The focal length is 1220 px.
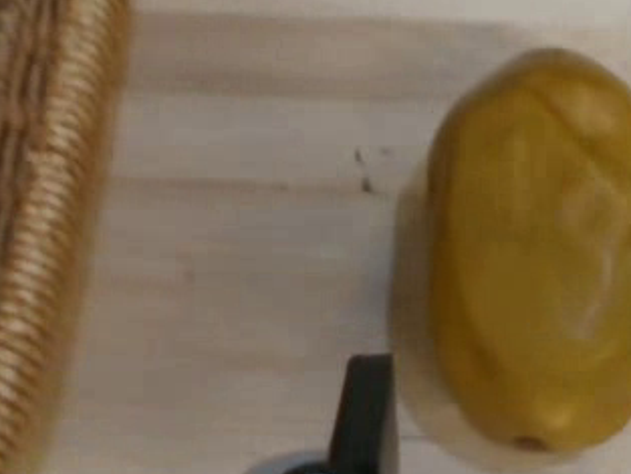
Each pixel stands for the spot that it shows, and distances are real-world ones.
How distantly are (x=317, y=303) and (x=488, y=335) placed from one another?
2.69 inches

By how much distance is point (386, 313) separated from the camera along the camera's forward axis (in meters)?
0.298

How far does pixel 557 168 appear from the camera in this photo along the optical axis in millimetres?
247

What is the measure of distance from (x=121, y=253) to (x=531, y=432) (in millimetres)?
117

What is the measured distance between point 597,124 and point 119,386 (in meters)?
0.130

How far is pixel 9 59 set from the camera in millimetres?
319

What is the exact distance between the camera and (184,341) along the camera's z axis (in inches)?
11.85

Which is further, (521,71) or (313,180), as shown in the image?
(313,180)

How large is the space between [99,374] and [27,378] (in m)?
0.074

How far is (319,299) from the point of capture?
0.988ft

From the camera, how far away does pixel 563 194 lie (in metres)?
0.245

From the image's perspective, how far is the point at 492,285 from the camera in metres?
0.243

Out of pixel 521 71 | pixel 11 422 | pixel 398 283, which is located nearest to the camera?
pixel 11 422

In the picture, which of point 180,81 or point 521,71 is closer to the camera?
point 521,71

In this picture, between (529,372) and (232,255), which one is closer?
(529,372)

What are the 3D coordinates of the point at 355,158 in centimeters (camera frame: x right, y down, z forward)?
(1.0, -2.0, 31.2)

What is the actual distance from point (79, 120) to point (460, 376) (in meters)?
0.091

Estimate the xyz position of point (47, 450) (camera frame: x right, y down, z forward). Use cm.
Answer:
(-6.2, 5.0, 29.6)

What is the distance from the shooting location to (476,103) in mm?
260

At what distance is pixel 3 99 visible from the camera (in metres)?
0.316

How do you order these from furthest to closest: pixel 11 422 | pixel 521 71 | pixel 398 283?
1. pixel 398 283
2. pixel 521 71
3. pixel 11 422

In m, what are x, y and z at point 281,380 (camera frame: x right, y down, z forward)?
(-0.008, 0.034, 0.296)

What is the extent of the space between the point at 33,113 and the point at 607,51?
0.148 meters
